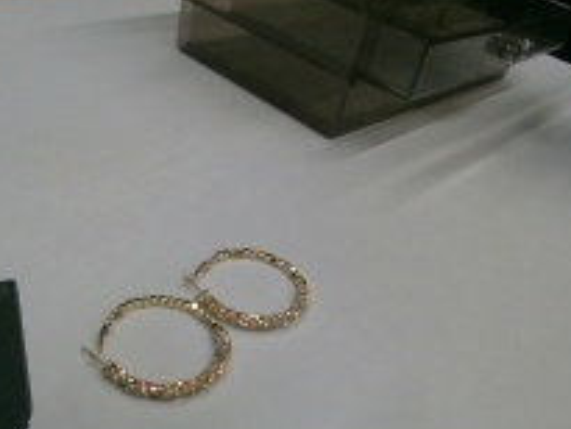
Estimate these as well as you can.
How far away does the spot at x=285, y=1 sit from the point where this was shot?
around 33.4cm
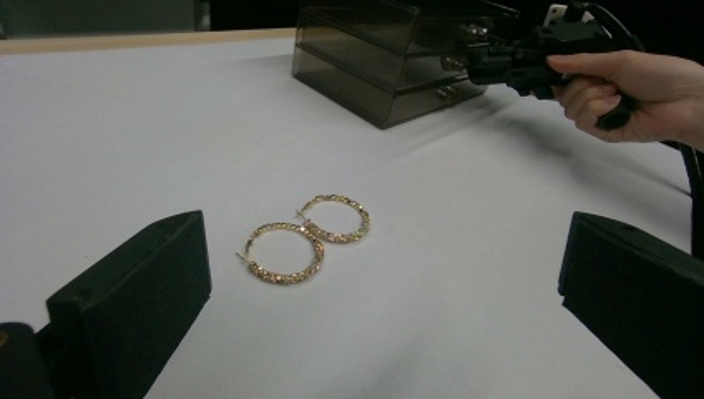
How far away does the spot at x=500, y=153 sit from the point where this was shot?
around 36.0cm
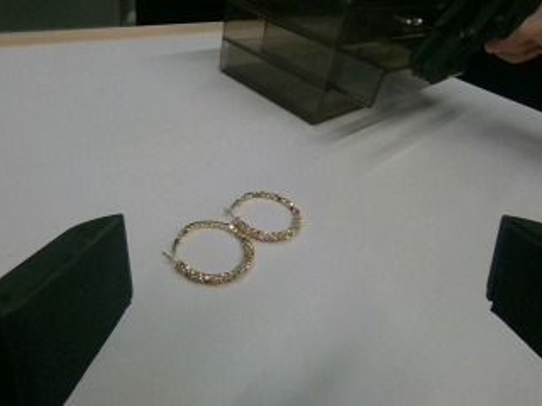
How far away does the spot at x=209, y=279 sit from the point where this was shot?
around 18.5cm
